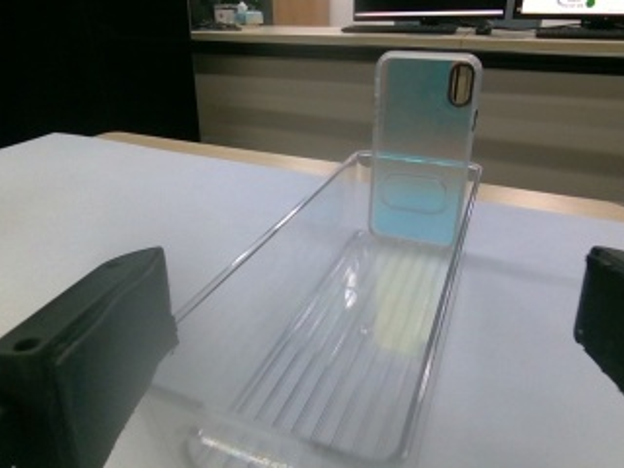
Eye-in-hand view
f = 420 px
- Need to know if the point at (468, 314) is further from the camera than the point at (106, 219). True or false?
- false
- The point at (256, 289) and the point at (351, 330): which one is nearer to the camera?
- the point at (256, 289)
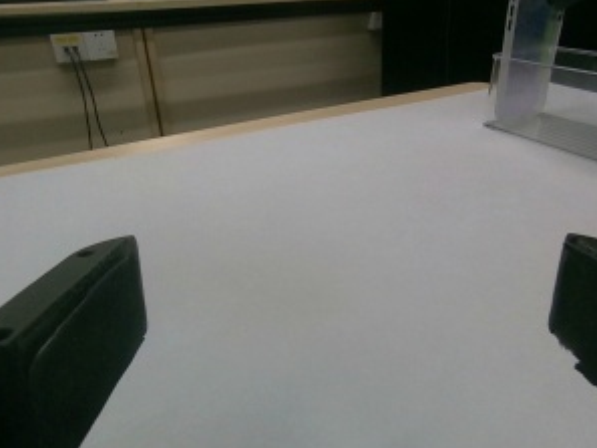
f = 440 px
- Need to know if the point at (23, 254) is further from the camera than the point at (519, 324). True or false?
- true
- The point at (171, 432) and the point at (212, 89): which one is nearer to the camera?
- the point at (171, 432)
